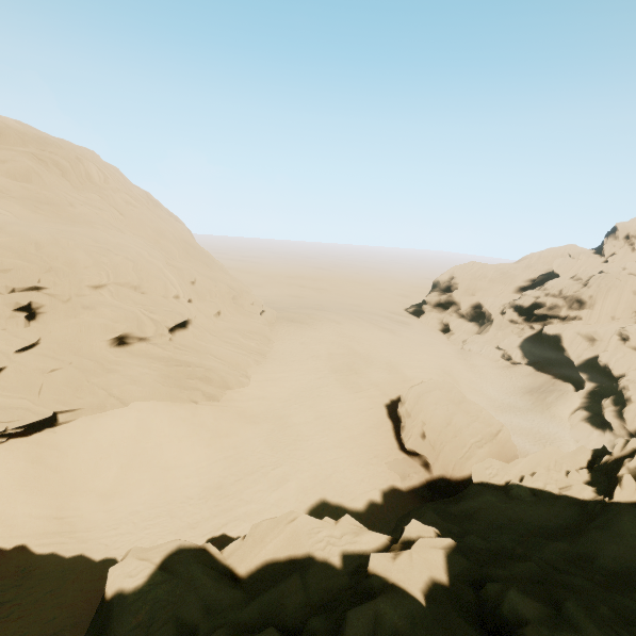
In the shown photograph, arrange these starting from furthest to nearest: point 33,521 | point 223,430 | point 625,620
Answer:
point 223,430
point 33,521
point 625,620

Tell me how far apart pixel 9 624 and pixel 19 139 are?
30220 millimetres

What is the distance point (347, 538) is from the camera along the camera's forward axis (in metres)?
7.82

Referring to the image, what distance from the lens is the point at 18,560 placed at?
1543cm

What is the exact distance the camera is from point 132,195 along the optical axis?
32693 millimetres

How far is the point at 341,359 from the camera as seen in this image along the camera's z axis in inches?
1539

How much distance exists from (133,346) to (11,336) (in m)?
7.14

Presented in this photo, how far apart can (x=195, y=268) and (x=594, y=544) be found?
3456cm

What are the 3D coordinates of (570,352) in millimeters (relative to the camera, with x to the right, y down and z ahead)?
(35139, 4798, 47035)

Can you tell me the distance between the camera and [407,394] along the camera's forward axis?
30.3 metres

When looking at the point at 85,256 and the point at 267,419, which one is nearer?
the point at 85,256

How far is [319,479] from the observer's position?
78.7ft

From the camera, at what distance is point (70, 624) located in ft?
45.7

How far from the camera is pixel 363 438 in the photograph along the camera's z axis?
2849 centimetres

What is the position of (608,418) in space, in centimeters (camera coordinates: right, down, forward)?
(2905, 1004, 3376)

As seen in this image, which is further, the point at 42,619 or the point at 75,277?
the point at 75,277

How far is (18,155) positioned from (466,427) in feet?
130

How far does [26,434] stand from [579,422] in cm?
4738

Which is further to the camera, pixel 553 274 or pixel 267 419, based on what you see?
pixel 553 274

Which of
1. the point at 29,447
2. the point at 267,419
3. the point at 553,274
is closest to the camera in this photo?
the point at 29,447

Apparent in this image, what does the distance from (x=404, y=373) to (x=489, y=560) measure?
3339 cm

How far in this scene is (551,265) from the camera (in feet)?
249

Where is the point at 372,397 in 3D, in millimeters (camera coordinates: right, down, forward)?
(5411, 7965, 33806)
